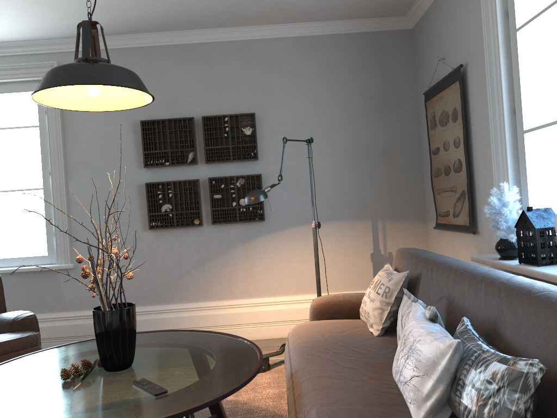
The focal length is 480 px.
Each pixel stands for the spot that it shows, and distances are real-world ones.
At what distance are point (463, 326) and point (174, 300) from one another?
3070mm

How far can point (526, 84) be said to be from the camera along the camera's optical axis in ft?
8.47

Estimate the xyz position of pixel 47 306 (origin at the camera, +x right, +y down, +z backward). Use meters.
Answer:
(-2.04, 0.89, -4.26)

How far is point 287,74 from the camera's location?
14.1ft

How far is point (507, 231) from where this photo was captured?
2605mm

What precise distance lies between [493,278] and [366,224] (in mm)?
2500

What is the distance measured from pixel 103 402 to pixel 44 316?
2.90 metres

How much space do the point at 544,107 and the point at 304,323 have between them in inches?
69.4

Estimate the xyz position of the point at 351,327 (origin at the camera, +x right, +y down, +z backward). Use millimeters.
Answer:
(412, 685, -2719)

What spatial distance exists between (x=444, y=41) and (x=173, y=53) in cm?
228

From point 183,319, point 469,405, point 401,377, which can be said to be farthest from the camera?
point 183,319

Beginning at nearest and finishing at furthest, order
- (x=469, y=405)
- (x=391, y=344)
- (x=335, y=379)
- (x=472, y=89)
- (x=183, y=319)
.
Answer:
(x=469, y=405), (x=335, y=379), (x=391, y=344), (x=472, y=89), (x=183, y=319)

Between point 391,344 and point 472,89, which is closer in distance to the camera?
point 391,344

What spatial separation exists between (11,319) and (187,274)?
1457mm

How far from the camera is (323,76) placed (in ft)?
14.1

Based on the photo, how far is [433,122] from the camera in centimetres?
382

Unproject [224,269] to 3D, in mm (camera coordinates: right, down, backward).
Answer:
(-475, 560, -4273)

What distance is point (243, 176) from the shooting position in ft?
13.8

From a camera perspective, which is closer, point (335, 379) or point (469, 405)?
point (469, 405)

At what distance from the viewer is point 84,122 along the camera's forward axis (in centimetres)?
427

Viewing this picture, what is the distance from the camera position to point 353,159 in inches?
169

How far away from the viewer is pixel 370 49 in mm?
4301
